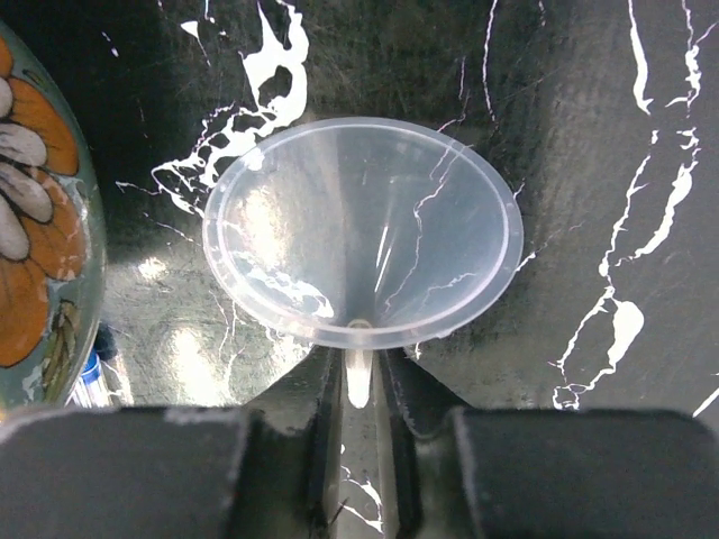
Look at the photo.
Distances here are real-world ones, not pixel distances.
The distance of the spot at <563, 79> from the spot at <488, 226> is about 3.8 cm.
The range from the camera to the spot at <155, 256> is 14.5 cm.
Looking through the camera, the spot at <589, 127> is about 10.5 cm away.
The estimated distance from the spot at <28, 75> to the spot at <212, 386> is 12.9 cm.
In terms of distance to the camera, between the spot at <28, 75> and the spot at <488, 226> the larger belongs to the spot at <488, 226>.
